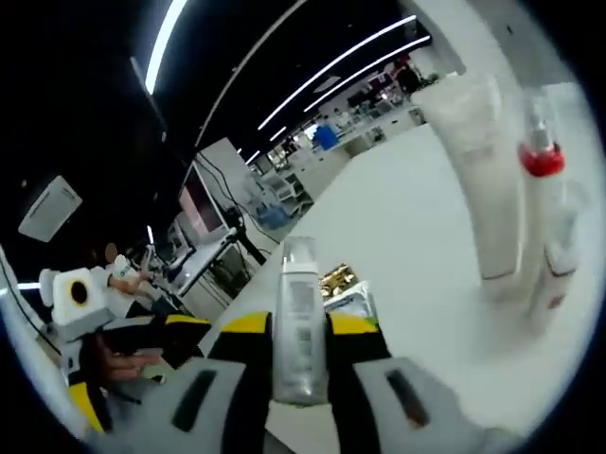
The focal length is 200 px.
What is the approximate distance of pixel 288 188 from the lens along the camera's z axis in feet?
11.21

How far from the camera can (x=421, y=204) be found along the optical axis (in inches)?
12.59

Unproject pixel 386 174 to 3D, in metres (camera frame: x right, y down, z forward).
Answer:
(0.263, -0.158, 0.558)

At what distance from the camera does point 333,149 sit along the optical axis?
258.2cm

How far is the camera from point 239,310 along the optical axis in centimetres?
43.1

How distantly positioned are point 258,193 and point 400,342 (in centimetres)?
400.1

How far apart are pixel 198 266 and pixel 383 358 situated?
0.57 metres

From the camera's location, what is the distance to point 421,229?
0.890 feet

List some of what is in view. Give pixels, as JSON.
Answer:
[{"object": "tall white tube", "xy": [478, 161]}, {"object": "slim red-capped bottle", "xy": [542, 221]}, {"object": "clear bottle", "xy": [299, 326]}]

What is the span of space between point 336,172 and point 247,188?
216.0 cm

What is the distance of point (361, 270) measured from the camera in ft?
0.97

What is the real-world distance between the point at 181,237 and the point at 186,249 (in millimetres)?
93

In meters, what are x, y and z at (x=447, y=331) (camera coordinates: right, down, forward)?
(0.137, 0.099, 0.128)

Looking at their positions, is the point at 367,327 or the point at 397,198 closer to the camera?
the point at 367,327

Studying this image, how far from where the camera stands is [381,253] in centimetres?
29.7

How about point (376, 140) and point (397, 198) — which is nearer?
point (397, 198)

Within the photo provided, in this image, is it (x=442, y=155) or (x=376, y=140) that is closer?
(x=442, y=155)

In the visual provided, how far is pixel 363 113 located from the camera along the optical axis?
4230 millimetres
